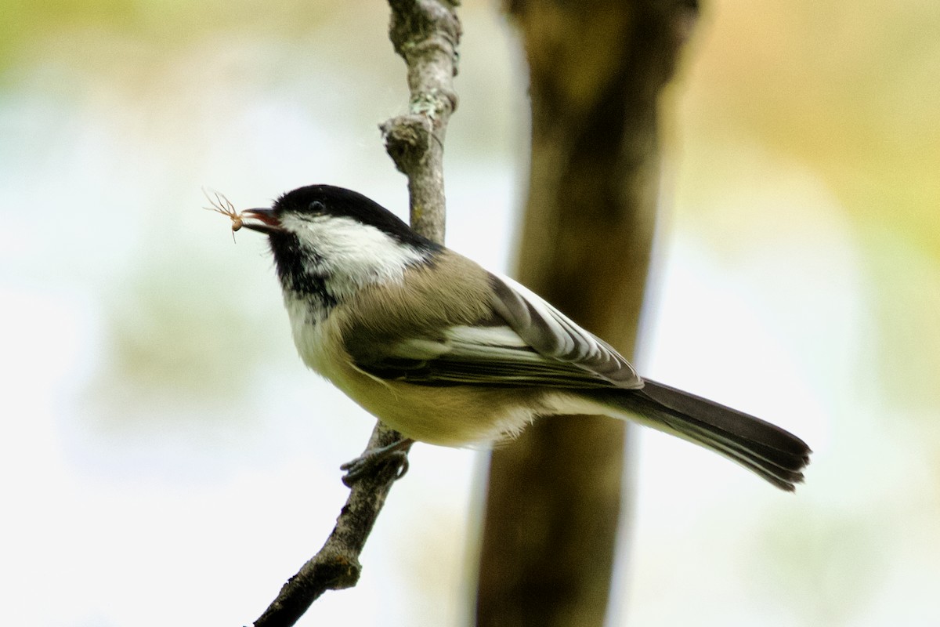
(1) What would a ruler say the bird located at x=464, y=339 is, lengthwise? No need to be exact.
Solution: Around 13 cm
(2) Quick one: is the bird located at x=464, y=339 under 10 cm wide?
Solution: Yep
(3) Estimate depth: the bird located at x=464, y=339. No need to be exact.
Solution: Around 26 cm
